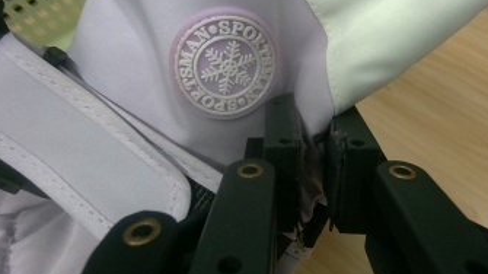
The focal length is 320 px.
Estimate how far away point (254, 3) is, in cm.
9.2
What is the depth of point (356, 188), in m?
0.081
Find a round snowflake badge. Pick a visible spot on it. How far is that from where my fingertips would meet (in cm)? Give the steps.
Where the fingertips would meet: pixel (301, 131), depth ≈ 11.2 cm
Round snowflake badge: pixel (223, 64), depth ≈ 9.5 cm
Ahead = object depth − fingertip depth = 9.5 − 11.2 = -1.7 cm
Right of the fingertips ≈ -2.5 cm
Down from the fingertips ≈ -2.1 cm
Total distance = √(ahead² + right² + down²) = √((-1.7)² + (-2.5)² + (-2.1)²) = 3.7 cm
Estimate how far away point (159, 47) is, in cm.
9.4
